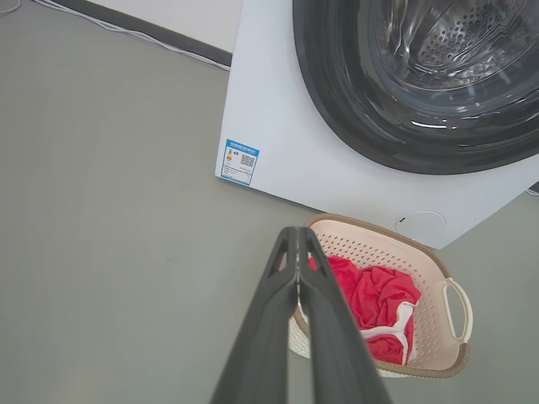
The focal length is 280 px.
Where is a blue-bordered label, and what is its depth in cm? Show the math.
Pixel: (239, 155)
Edges: (223, 158), (254, 167)
Apparent size = √((254 − 223)² + (167 − 158)²) = 32 px
Physical size ≈ 8.0 cm
Distance from the camera = focal length × physical size ÷ apparent size = 280 × 8.0 ÷ 32 = 70.0 cm
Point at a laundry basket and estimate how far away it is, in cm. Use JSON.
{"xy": [354, 240], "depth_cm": 58.3}
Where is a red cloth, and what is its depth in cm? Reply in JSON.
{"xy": [377, 287], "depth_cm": 56.0}
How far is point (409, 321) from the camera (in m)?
0.50
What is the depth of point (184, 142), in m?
0.80
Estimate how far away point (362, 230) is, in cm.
55.8
